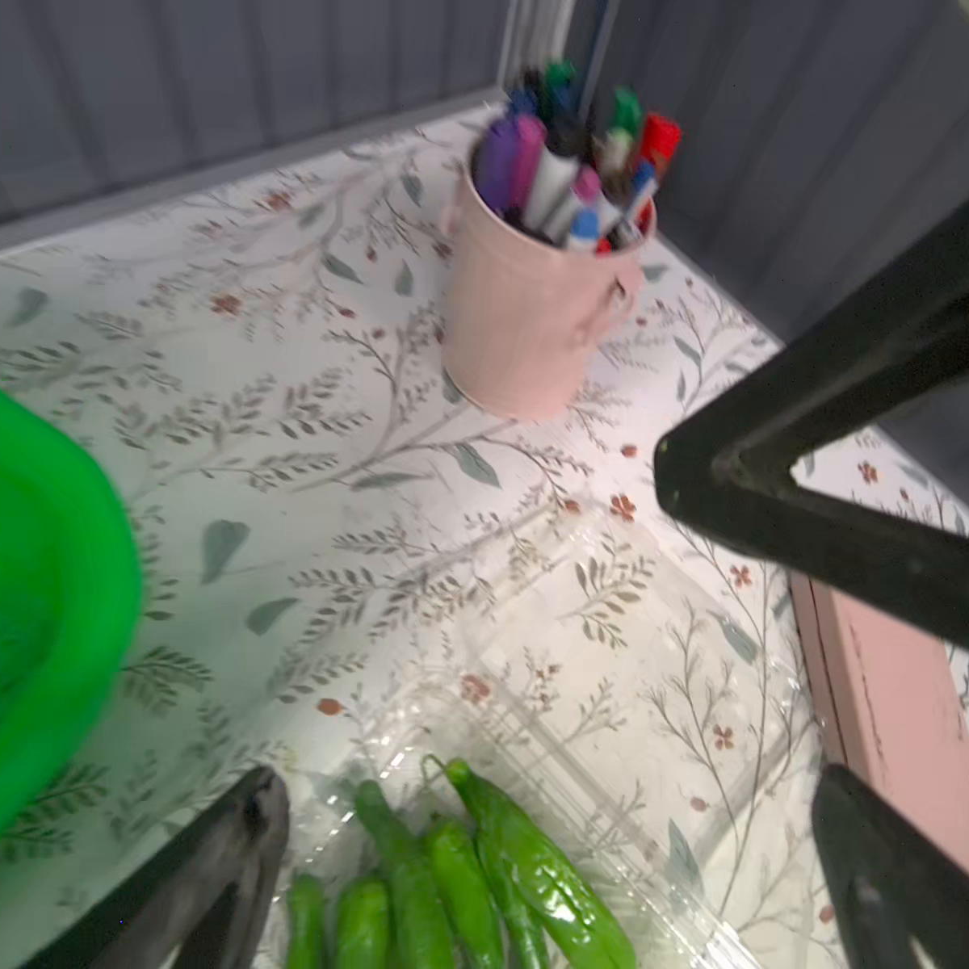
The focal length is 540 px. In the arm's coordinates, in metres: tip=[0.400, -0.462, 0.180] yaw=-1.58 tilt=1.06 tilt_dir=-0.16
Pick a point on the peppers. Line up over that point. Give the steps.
Peppers: pixel (441, 871)
Spot straight below the gripper: (452, 824)
Gap right in the picture ≈ -0.003 m
Gap up in the picture ≈ -0.014 m
Picture right, in the arm's axes = (cos(yaw), sin(yaw)) = (cos(-1.58), sin(-1.58)) = (-0.009, -1.000)
Picture up, in the arm's axes = (-sin(yaw), cos(yaw)) = (1.000, -0.009)
Move = gap right * picture right + gap up * picture up = -0.003 * (-0.009, -1.000) + (-0.014) * (1.000, -0.009) = (-0.014, 0.003) m
New position = tip + move = (0.400, -0.462) + (-0.014, 0.003) = (0.386, -0.459) m
Distance to move = sqrt((-0.014)^2 + 0.003^2) = 0.014 m
Lined up before the move (within 0.02 m)? 0.014 < 0.02, so yes
